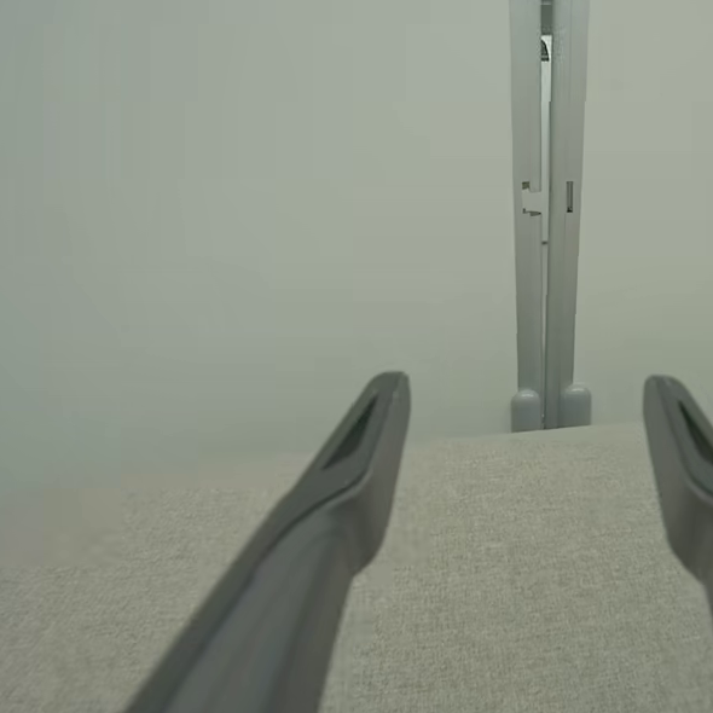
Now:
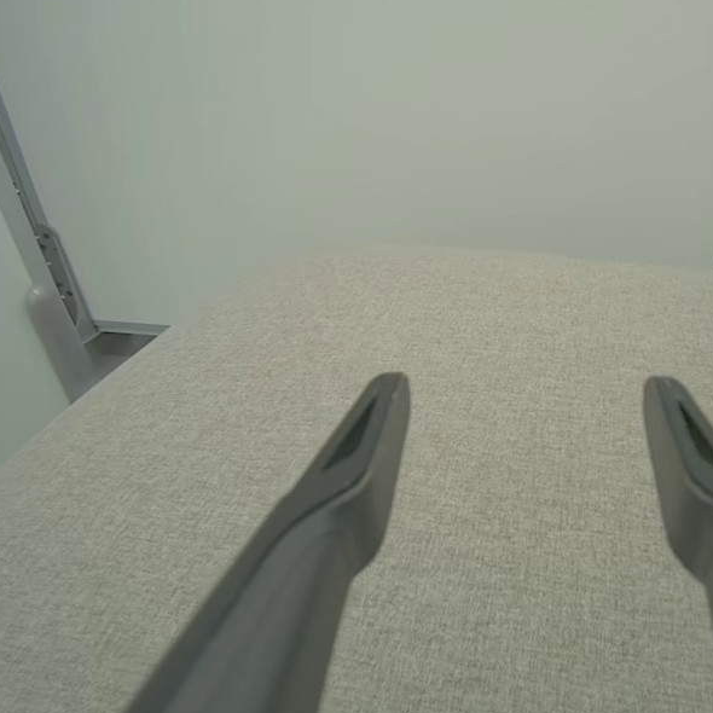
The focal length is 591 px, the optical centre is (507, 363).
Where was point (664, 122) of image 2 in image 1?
[430, 266]
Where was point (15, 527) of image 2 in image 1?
out of view
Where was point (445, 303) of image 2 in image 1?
[136, 589]
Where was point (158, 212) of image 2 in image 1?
out of view
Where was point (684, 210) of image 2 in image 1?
[472, 347]
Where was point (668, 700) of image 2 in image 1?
out of view
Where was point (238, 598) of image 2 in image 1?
on the gripper
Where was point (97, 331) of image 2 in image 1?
out of view
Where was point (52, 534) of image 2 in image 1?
out of view
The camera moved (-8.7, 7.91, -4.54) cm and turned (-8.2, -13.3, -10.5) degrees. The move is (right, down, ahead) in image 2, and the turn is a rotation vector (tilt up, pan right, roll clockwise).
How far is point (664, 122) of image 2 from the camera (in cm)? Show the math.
Match in image 1: (430, 266)
Lens distortion: small
Without the rotation = (430, 266) rotated by (8.2, 13.3, 10.5) degrees = (595, 176)
Disparity in x = 595 - 664 = -69 px
Pixels from centre = 595 - 507 = 88 px
Depth = (focal length · move right - pixels from centre · move ahead) / disparity = (591 · (-8.7) - 88 · (-4.54)) / (-69) = (-5141.7 - (-399.52)) / (-69) = -4742.18 / (-69) = 68.7 cm
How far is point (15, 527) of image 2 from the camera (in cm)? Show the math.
Match in image 1: out of view, so can't triangulate
Estimated depth ≈ 24.2 cm
